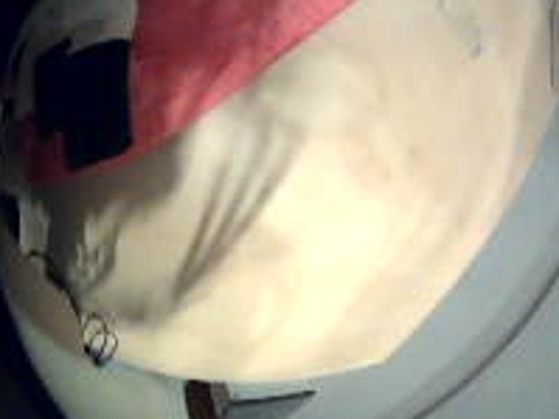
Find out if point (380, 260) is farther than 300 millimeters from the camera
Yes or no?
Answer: no
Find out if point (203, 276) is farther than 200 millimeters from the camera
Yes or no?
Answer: no
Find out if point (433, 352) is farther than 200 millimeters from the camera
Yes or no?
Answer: yes
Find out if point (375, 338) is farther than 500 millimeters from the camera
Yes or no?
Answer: no
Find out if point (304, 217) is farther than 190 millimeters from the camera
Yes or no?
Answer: no
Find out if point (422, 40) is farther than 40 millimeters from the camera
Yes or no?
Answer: yes
